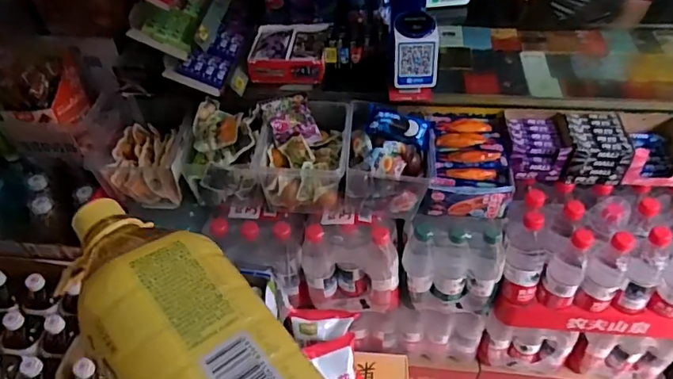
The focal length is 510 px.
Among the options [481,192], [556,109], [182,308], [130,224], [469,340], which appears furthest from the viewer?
[469,340]

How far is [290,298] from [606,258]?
587mm

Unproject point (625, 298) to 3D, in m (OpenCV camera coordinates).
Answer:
(0.531, 0.200, 0.937)

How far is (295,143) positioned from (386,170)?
0.587 ft

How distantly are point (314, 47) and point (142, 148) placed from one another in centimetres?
39.3

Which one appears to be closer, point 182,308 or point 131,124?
point 182,308

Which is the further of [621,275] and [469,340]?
[469,340]

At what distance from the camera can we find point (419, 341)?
115.0 centimetres

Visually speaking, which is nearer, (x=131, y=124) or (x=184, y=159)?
(x=184, y=159)

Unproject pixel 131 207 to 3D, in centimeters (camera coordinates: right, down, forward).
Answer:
(-39.6, 3.4, 98.8)

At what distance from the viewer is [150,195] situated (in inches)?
38.12

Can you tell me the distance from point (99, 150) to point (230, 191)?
0.285 m

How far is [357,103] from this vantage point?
0.964 m

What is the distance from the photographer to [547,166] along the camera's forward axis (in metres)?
0.926

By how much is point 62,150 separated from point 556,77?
3.412 feet

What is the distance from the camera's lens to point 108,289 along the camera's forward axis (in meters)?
0.251

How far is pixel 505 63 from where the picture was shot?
1184 millimetres

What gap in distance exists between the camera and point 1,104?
93.8 cm

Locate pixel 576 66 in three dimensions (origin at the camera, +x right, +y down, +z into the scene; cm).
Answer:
(54.5, -27.9, 115.9)

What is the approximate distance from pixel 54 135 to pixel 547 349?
1095 millimetres

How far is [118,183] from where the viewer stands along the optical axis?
3.135ft

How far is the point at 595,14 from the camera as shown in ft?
5.054

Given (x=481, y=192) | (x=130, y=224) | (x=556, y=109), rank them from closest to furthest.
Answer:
(x=130, y=224)
(x=481, y=192)
(x=556, y=109)
